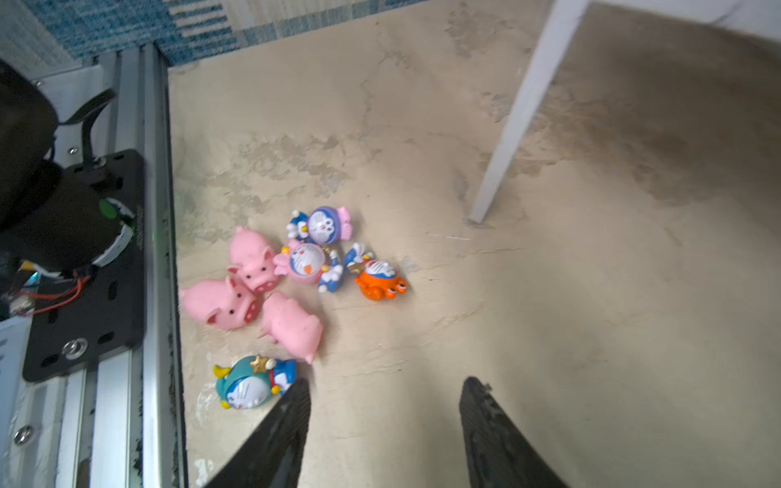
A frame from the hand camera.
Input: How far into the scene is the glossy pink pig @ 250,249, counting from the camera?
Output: 20.7 cm
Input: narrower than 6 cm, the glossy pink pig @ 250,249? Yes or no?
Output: Yes
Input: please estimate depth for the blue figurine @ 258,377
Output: 16.6 cm
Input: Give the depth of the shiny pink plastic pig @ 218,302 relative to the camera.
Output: 18.8 cm
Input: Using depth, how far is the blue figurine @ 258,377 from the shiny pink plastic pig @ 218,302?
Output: 5.8 cm
